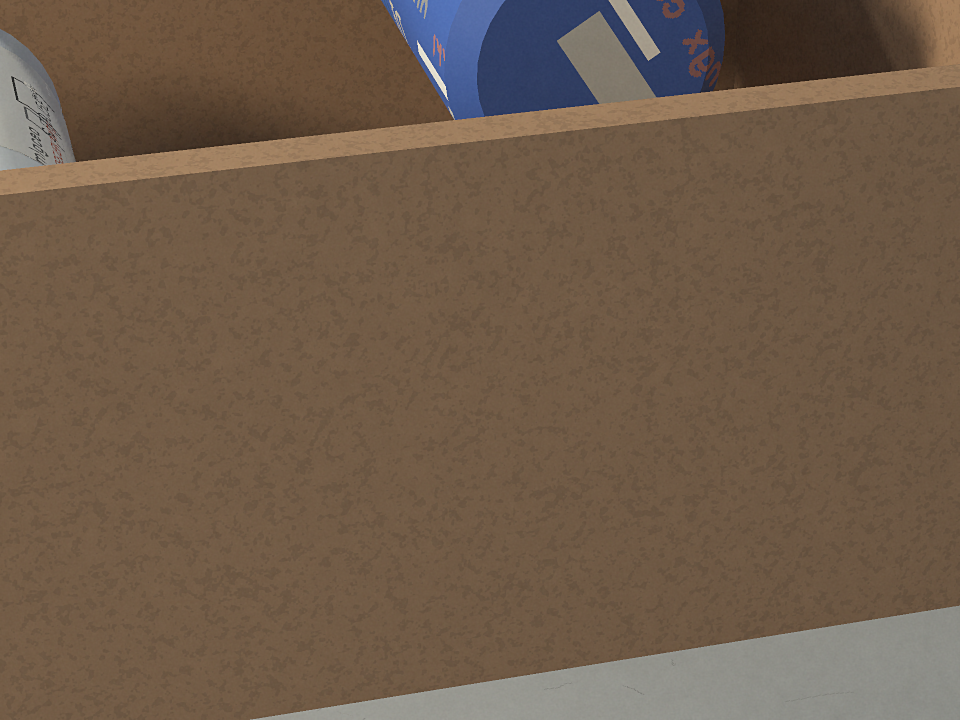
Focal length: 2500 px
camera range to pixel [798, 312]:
19.3in
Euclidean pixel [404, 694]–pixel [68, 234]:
4.9in
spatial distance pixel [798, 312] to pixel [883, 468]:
1.7in
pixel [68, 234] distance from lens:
17.5in
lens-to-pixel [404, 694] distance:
20.0in
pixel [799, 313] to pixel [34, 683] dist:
6.5in
